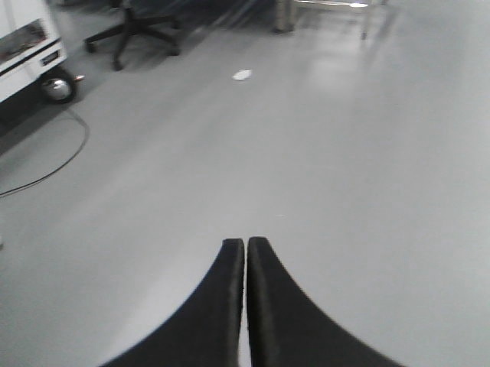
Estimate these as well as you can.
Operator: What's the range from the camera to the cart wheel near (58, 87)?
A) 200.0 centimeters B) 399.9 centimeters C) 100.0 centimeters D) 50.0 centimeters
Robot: A
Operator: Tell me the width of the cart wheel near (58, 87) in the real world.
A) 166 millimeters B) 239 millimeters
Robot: A
